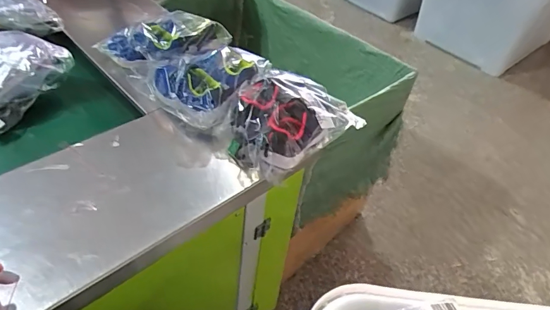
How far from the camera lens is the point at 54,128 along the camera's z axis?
70.4 cm

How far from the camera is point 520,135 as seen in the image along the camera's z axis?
1943 millimetres

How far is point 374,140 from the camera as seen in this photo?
1.082 meters

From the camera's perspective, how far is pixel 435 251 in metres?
1.452

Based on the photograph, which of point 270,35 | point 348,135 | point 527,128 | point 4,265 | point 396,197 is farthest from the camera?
point 527,128

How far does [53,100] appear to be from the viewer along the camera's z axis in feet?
2.451

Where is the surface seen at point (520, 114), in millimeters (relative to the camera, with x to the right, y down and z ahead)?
(1238, -202, 2036)

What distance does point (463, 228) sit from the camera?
60.48 inches

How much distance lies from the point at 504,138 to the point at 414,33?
97.8 cm

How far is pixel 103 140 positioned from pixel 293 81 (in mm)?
332

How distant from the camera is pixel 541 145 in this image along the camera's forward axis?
6.243ft

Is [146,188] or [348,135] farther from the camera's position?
[348,135]

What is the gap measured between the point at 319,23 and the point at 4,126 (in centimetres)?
85.8

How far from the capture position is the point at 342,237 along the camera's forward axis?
1.431m

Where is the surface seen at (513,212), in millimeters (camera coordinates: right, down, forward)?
(943, 227, 1602)

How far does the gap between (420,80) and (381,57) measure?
42.48 inches

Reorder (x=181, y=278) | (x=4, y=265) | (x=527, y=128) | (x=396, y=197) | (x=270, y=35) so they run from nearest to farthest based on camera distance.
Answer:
(x=4, y=265) < (x=181, y=278) < (x=270, y=35) < (x=396, y=197) < (x=527, y=128)

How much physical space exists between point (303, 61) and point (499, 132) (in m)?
1.153

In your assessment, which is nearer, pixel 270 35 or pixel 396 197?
pixel 270 35

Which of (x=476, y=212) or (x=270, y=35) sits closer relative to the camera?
(x=270, y=35)

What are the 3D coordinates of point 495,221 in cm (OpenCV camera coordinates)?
(85.8, 25.7, 156.9)

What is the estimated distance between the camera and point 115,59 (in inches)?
31.08

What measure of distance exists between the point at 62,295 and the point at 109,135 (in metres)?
0.276
